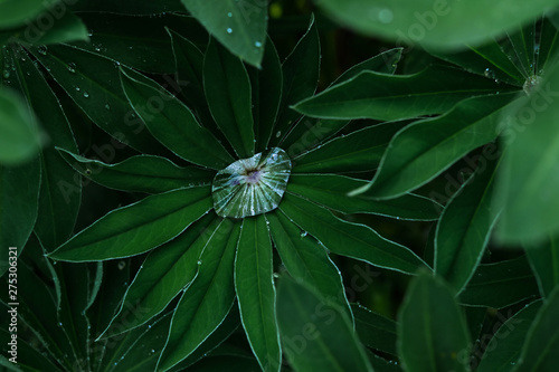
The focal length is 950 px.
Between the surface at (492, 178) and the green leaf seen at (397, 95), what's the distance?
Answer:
41 millimeters
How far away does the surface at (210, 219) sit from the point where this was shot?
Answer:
344 millimeters
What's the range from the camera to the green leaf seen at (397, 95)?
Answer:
307 millimeters
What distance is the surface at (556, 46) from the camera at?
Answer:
321 millimeters
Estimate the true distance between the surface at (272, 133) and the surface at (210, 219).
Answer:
39 millimeters
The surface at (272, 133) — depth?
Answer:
350 millimeters
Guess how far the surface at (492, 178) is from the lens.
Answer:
308 millimeters
